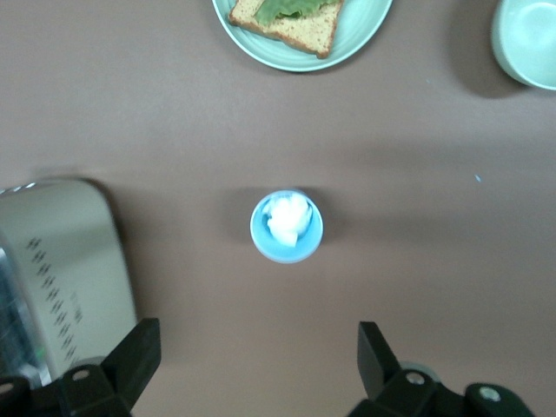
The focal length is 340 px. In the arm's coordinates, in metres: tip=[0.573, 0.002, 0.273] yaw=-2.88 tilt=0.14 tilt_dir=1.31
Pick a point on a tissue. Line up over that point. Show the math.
Tissue: pixel (288, 212)
Going straight down, the gripper lands at: (285, 223)
Gap right in the picture ≈ 0.003 m
Gap up in the picture ≈ 0.013 m
Picture right, in the arm's axes = (cos(yaw), sin(yaw)) = (cos(-2.88), sin(-2.88)) = (-0.966, -0.259)
Picture up, in the arm's axes = (-sin(yaw), cos(yaw)) = (0.259, -0.966)
Move = gap right × picture right + gap up × picture up = 0.003 × (-0.966, -0.259) + 0.013 × (0.259, -0.966) = (0.000, -0.013) m
Target = tip + move = (0.573, 0.002) + (0.000, -0.013) = (0.573, -0.011) m
Distance to move = √(0.000² + (-0.013)²) = 0.013 m
Already lined up (within 0.02 m)? 0.013 < 0.02, so yes
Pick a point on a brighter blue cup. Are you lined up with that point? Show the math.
Brighter blue cup: pixel (279, 252)
Going straight down, the gripper lands at: (285, 223)
Gap right in the picture ≈ -0.007 m
Gap up in the picture ≈ -0.030 m
Picture right, in the arm's axes = (cos(yaw), sin(yaw)) = (cos(-2.88), sin(-2.88)) = (-0.966, -0.259)
Picture up, in the arm's axes = (-sin(yaw), cos(yaw)) = (0.259, -0.966)
Move = gap right × picture right + gap up × picture up = -0.007 × (-0.966, -0.259) + (-0.030) × (0.259, -0.966) = (-0.001, 0.031) m
Target = tip + move = (0.573, 0.002) + (-0.001, 0.031) = (0.572, 0.033) m
Distance to move = √((-0.001)² + 0.031²) = 0.031 m
Lined up (within 0.02 m)? 0.031 ≥ 0.02, so no
